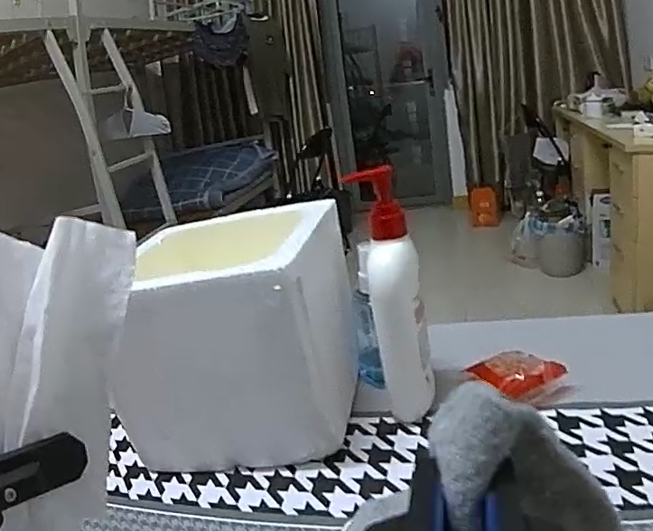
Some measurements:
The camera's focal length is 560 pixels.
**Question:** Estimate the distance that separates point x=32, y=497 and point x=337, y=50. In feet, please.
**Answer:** Straight line: 13ft.

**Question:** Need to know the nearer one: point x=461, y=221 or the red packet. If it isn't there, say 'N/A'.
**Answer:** The red packet.

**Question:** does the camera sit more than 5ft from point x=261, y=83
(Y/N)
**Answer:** Y

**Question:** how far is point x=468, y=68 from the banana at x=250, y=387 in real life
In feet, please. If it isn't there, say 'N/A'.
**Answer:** N/A

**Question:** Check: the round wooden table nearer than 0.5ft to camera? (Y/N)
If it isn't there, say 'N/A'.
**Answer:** N/A

